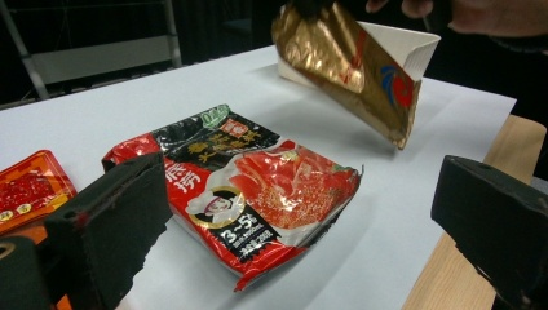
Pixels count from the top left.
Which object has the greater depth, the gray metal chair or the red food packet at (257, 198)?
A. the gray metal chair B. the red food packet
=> A. the gray metal chair
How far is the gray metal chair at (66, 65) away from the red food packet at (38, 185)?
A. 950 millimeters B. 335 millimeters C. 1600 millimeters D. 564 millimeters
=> C. 1600 millimeters
